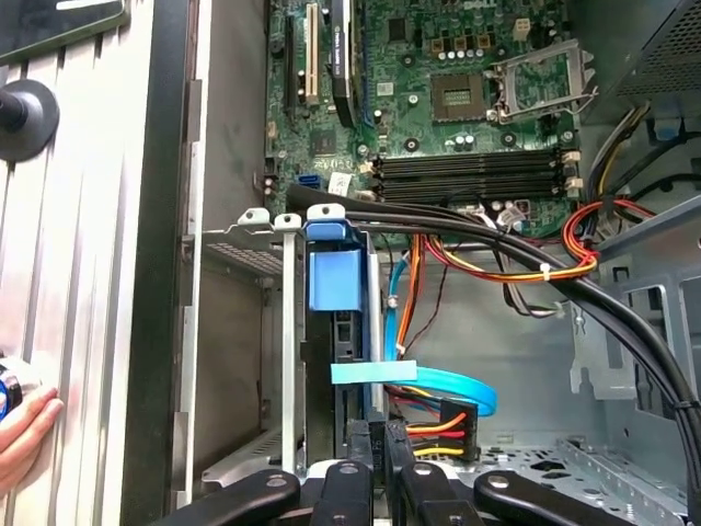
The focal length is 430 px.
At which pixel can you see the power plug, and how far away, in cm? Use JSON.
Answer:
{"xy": [445, 431], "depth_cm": 18.0}

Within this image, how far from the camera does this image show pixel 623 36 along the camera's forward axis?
269 mm

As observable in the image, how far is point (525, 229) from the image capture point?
1.060ft

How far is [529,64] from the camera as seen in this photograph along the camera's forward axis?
1.122 feet

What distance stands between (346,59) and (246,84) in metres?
0.087

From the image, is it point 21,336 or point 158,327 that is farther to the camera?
point 21,336

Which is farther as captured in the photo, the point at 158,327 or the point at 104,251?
the point at 104,251

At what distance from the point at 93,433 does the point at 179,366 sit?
24.8cm

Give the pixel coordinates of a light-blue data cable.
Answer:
(437, 381)

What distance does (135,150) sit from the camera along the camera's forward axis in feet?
1.301

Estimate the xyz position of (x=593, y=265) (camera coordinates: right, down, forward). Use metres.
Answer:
(0.135, -0.001, 0.240)

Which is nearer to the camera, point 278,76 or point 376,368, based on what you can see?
point 376,368

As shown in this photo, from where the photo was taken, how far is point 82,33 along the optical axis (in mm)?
418

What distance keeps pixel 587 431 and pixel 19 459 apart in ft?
1.446

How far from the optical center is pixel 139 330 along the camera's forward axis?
0.602ft

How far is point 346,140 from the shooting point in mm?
353

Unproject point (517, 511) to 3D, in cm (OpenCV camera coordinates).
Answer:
(3.7, 5.4, 9.5)

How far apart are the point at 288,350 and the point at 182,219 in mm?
75

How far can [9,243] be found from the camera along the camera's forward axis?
400mm
